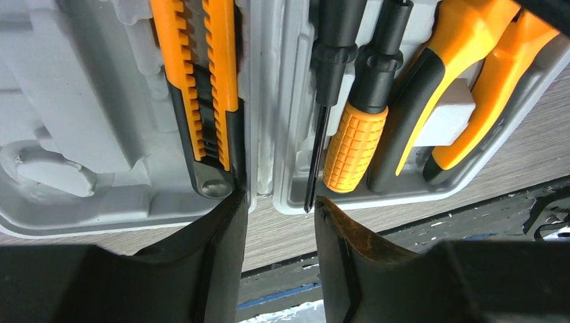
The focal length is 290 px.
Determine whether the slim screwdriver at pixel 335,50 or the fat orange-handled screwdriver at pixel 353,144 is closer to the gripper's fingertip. The fat orange-handled screwdriver.
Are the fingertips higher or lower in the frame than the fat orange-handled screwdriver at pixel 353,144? Lower.
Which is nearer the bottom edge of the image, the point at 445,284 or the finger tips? The point at 445,284.
